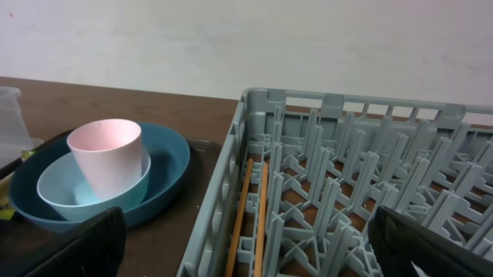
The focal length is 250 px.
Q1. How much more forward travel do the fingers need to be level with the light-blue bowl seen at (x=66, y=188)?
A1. 16.9 centimetres.

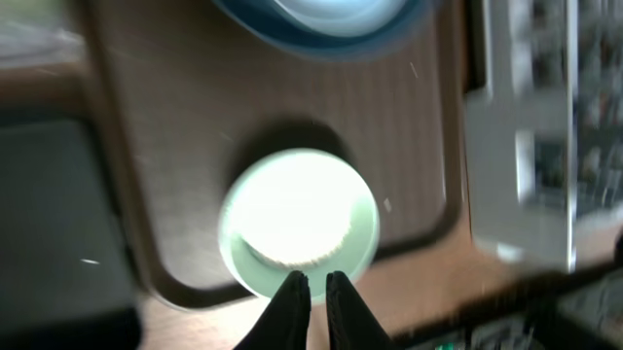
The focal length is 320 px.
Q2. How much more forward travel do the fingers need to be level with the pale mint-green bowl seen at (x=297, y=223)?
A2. 16.2 centimetres.

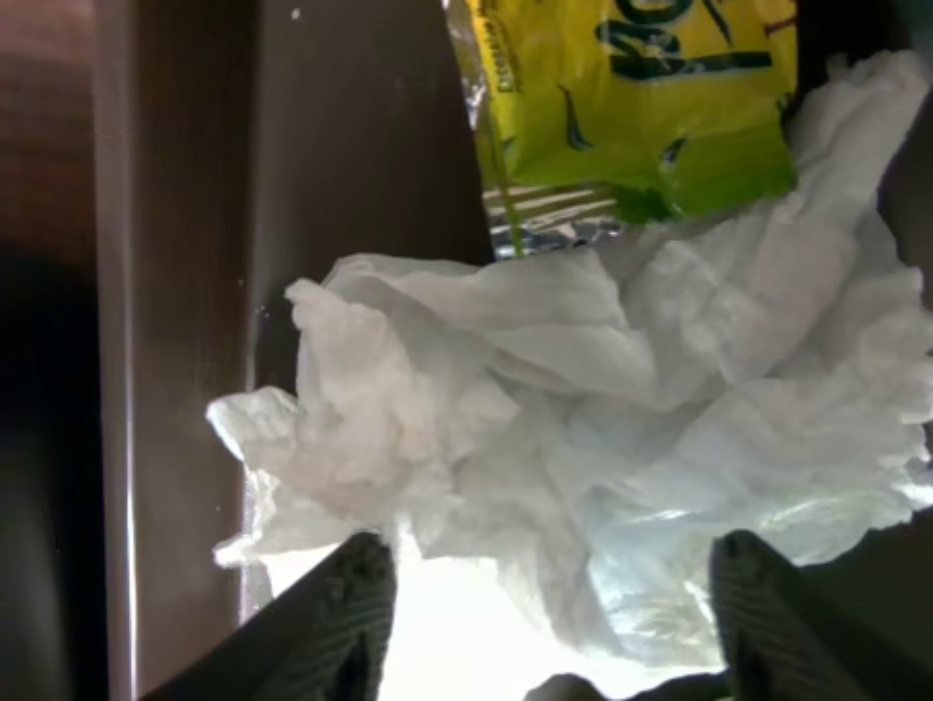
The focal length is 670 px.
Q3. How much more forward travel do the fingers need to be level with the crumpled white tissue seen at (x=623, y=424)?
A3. 0.6 centimetres.

